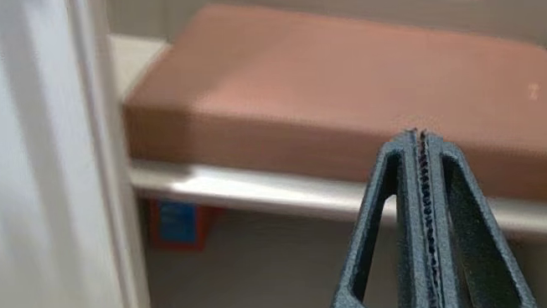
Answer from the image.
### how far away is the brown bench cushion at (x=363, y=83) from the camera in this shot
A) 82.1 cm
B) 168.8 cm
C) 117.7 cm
A

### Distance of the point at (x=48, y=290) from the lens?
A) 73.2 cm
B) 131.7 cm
A

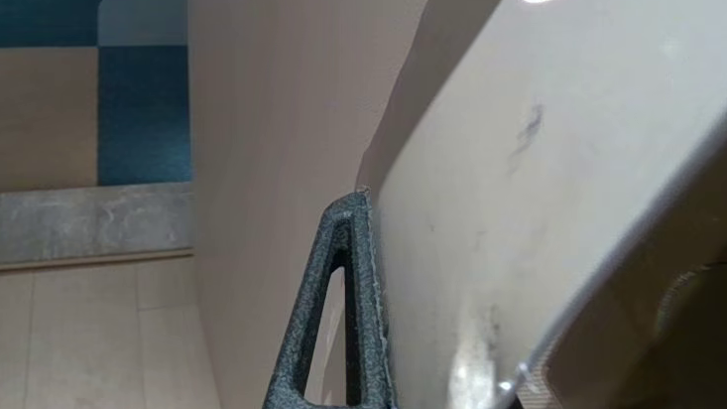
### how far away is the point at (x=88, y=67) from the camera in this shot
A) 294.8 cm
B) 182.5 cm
B

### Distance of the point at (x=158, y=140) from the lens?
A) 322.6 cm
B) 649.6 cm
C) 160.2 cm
C

